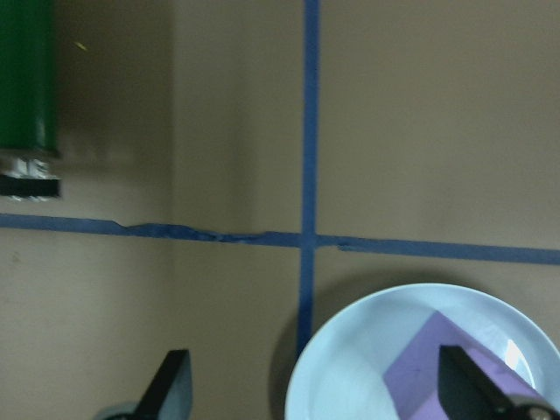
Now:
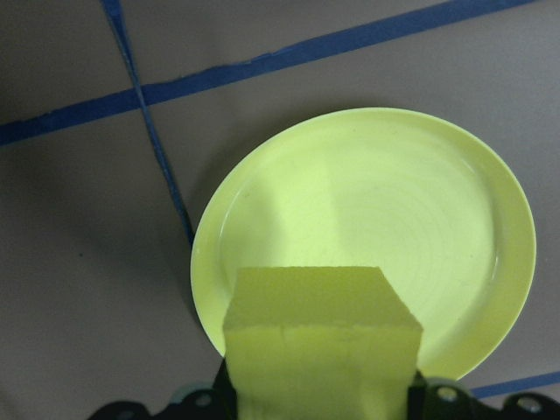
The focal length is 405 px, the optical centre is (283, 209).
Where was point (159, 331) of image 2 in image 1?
out of view
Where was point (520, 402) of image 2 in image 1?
on the gripper
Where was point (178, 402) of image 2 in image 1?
on the gripper
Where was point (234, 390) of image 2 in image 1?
on the gripper
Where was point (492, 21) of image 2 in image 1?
out of view
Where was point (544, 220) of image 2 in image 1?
out of view
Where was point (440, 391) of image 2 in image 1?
on the gripper
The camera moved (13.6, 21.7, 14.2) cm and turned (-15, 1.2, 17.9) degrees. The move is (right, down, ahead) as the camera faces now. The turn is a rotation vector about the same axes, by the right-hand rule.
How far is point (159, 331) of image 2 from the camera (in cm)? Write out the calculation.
Match in image 1: out of view, so can't triangulate
Depth ≈ 26.3 cm
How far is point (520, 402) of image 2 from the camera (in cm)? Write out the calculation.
Match in image 1: it moves with the camera, so can't triangulate
Depth ≈ 10.5 cm
